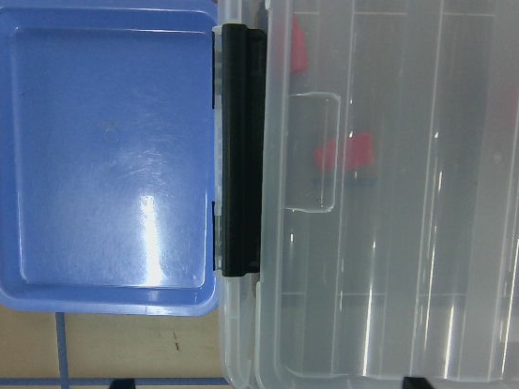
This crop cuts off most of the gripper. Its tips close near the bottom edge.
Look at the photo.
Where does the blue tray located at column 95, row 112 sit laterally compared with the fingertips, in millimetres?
169 mm left
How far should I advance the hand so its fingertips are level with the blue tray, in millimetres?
333 mm
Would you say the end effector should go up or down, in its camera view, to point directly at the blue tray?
Up
